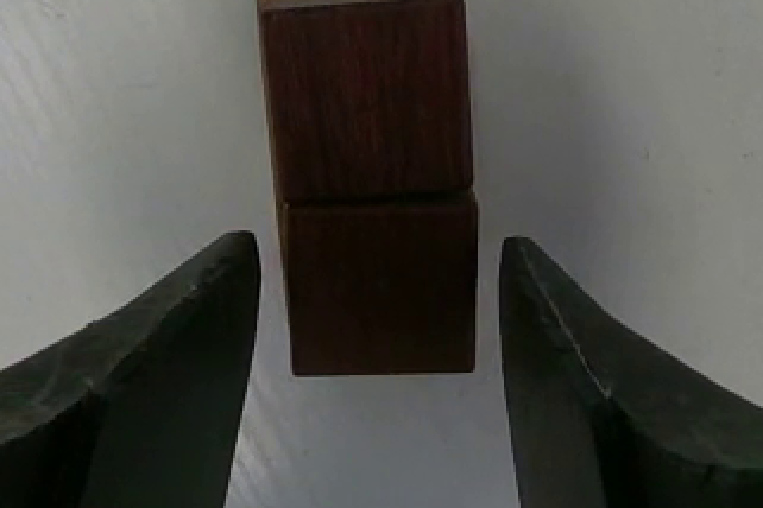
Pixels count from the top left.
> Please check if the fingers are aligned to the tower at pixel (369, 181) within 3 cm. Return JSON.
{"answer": true}
